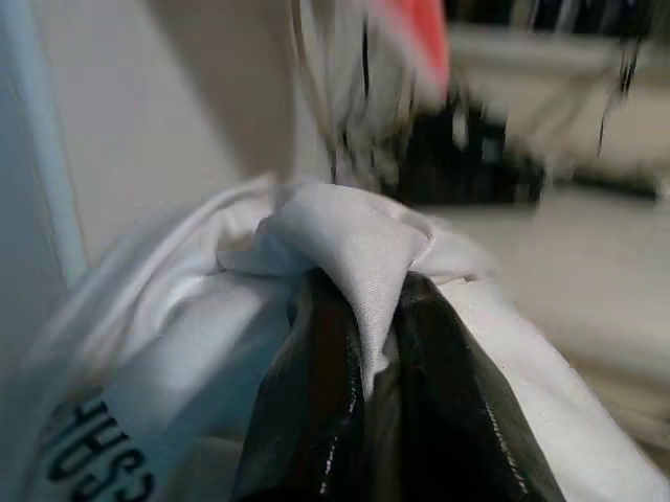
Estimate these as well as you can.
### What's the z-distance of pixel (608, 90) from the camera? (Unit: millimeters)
approximately 692 mm

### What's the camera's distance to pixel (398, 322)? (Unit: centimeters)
approximately 7.3 cm

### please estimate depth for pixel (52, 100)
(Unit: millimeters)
approximately 212 mm

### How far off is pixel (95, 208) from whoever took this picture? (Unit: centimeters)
approximately 25.2 cm

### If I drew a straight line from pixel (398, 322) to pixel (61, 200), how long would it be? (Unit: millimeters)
approximately 226 mm

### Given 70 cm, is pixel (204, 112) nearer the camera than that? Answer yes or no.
yes

